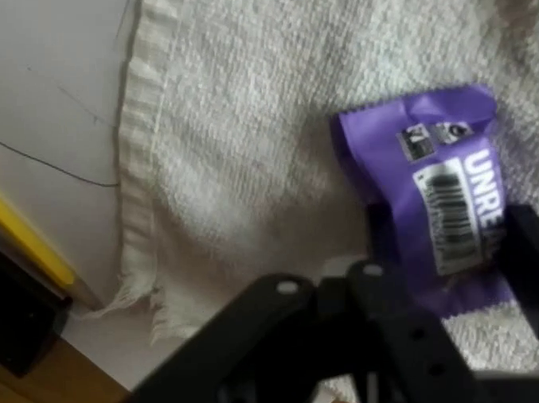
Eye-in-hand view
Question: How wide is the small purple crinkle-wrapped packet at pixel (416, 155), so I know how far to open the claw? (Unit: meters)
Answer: 0.037 m

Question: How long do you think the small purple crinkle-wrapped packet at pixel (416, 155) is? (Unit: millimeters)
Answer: 61 mm

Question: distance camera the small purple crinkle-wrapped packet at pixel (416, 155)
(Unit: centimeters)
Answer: 15.2 cm

